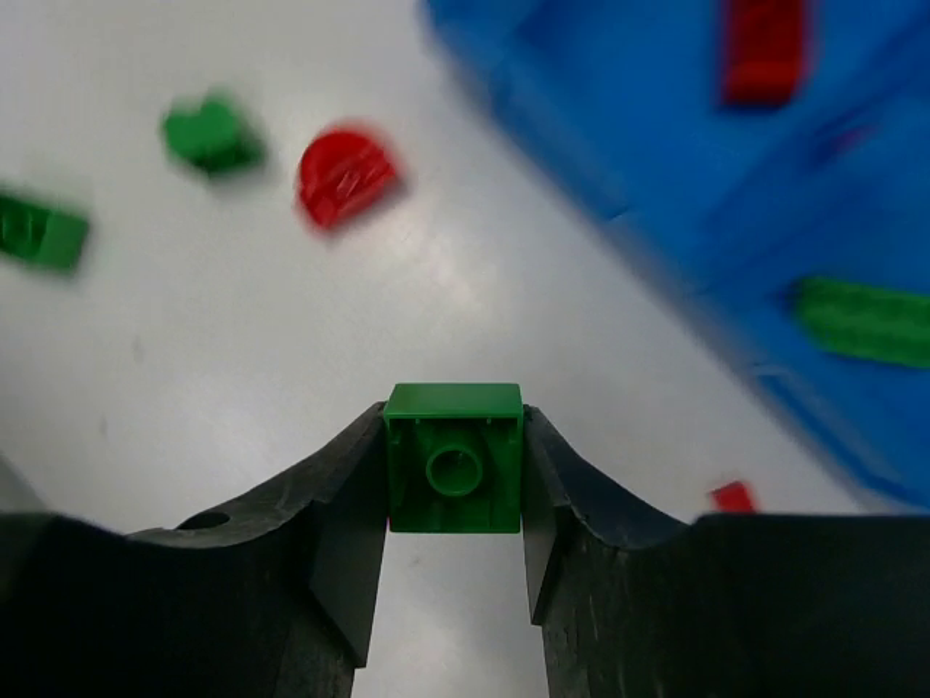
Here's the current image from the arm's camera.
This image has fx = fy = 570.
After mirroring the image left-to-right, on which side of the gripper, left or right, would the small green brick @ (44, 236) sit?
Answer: right
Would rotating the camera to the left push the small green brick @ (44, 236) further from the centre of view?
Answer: no
